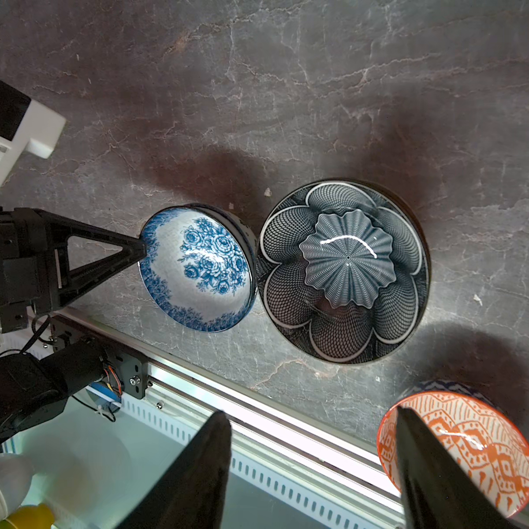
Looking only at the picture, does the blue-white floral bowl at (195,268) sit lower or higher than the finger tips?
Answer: The blue-white floral bowl at (195,268) is higher in the picture.
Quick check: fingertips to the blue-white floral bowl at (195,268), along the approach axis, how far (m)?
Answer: 0.199 m forward.
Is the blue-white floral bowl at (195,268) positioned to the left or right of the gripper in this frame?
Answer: For the blue-white floral bowl at (195,268), it's left.
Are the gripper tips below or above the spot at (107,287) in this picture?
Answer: The gripper tips appear below the spot at (107,287) in the picture.
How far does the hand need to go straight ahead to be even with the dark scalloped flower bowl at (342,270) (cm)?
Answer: That'd be 14.3 cm.
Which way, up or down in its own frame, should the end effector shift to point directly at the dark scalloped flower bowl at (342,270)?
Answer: Move the gripper down.
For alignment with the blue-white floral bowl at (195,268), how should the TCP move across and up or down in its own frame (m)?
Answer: Move 0.116 m to the left and 0.053 m down.
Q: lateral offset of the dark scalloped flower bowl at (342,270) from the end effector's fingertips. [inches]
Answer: Probably 1.0 in to the right.
